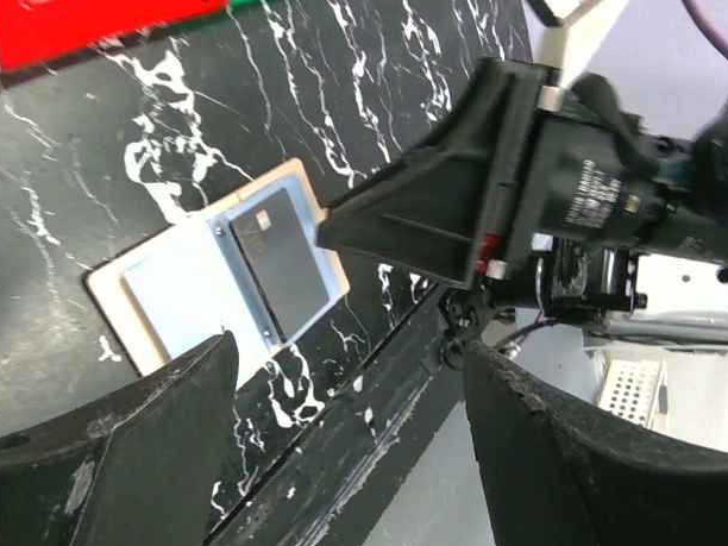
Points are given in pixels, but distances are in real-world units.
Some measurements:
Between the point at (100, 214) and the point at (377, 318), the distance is 9.0 inches.
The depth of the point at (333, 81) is 14.7 inches.
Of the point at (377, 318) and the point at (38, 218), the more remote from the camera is the point at (377, 318).
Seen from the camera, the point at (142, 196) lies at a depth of 10.5 inches.
